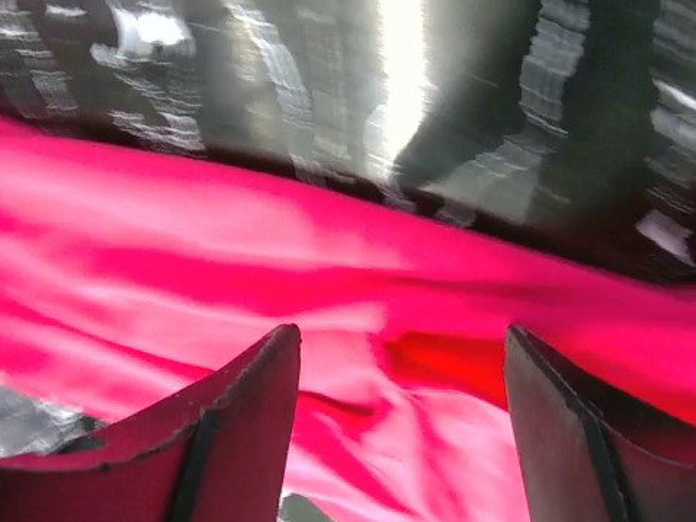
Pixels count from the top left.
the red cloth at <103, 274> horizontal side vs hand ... Left.
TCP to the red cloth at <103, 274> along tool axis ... 54mm.
